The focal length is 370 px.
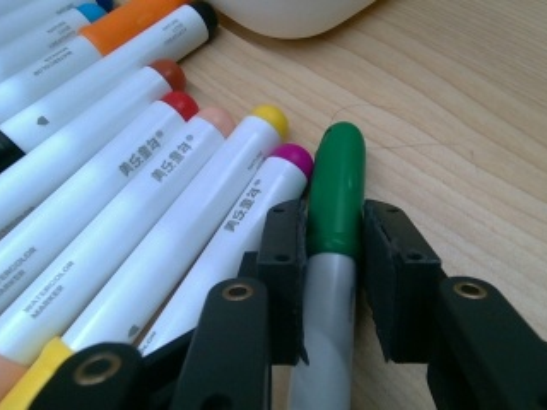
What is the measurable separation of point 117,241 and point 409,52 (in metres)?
0.13

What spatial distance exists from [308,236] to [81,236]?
0.209 feet

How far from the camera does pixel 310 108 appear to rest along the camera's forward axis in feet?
0.47

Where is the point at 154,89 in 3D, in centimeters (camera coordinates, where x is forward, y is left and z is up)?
(13.4, 4.2, 4.1)

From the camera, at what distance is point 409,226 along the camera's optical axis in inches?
3.11

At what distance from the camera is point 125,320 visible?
0.10m

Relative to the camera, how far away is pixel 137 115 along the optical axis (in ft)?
0.42

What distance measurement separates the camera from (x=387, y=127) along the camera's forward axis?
13.5 cm

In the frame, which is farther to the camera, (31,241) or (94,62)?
(94,62)

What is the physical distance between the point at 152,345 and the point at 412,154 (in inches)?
3.99

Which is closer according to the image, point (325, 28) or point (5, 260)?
point (5, 260)

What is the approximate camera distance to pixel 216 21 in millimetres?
159

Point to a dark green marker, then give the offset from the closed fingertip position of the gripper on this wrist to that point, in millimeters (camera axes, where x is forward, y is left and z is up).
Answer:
[334, 171], offset (-15, 2, 15)

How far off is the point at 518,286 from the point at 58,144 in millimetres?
149

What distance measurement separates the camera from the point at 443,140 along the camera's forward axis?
13.1 cm

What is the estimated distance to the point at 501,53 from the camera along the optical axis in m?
0.15

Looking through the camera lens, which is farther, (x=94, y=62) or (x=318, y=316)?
(x=94, y=62)

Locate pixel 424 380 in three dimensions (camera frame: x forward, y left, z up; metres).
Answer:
(0.096, -0.040, -0.047)
